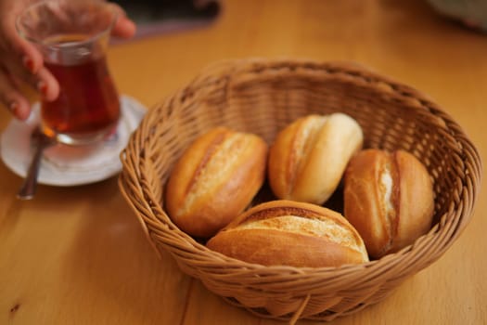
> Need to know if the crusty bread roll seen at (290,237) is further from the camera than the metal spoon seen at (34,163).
No.
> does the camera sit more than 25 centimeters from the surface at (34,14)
Yes.
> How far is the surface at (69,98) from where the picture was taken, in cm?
60.3 centimeters.
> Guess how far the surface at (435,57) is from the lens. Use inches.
30.6 inches.
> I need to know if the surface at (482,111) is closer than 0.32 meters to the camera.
No.
